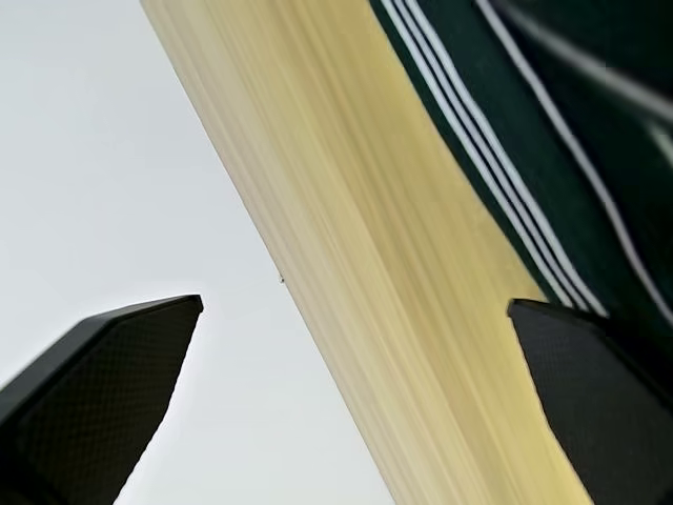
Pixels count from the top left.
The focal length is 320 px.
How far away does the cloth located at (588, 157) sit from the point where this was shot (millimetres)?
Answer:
about 82 mm
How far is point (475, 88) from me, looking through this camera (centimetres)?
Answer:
about 9.9 cm
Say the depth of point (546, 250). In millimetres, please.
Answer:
about 104 mm
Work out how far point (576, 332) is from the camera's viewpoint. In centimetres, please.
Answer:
about 6.5 cm
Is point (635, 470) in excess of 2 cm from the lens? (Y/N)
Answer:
Y
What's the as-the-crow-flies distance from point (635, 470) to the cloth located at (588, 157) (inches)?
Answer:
about 2.8 in
